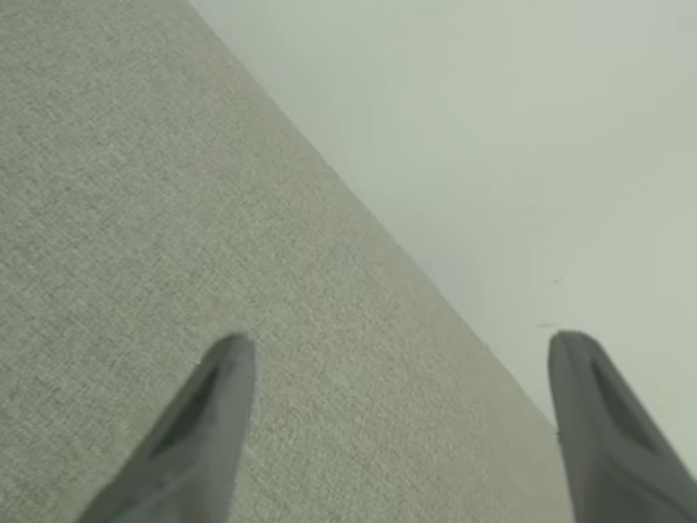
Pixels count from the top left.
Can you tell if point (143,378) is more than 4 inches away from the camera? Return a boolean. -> true
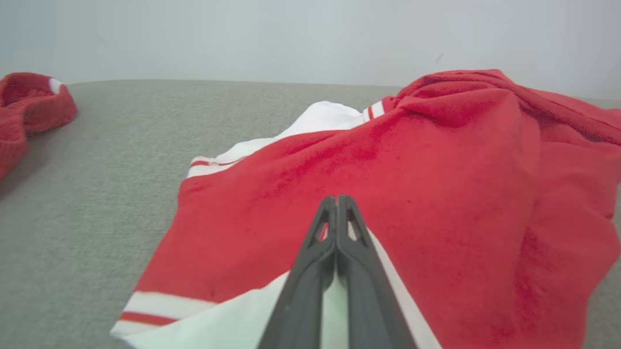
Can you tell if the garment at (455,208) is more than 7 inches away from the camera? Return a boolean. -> false
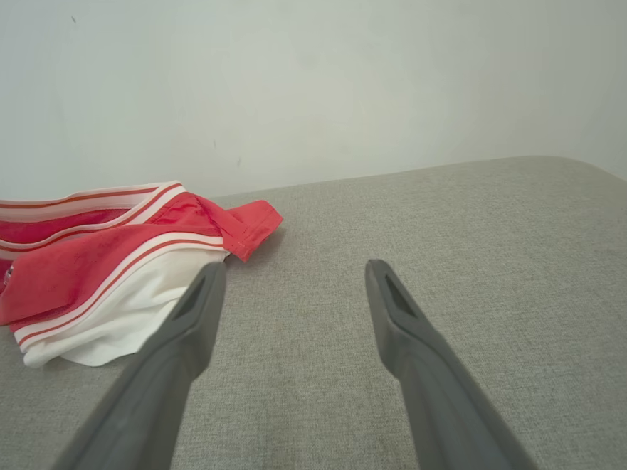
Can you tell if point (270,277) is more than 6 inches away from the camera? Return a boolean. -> true
